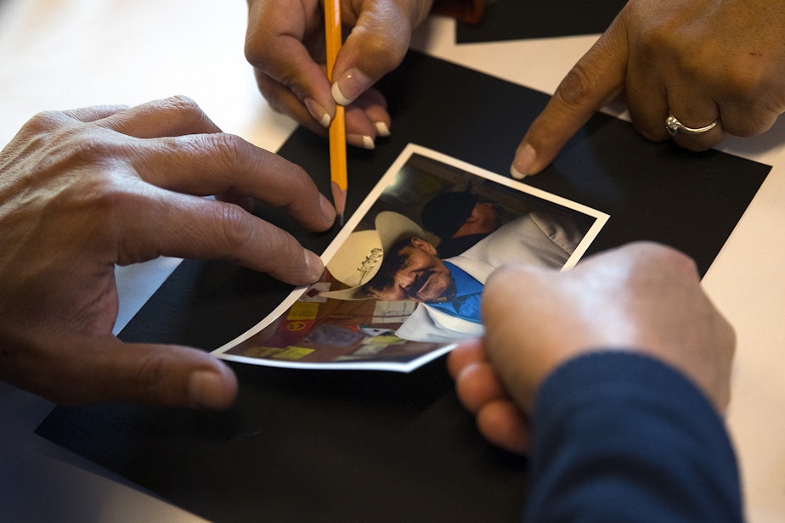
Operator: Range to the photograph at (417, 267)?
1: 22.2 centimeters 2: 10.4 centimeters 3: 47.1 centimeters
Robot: 3
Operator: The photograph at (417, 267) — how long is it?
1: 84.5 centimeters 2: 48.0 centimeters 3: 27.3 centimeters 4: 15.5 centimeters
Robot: 4
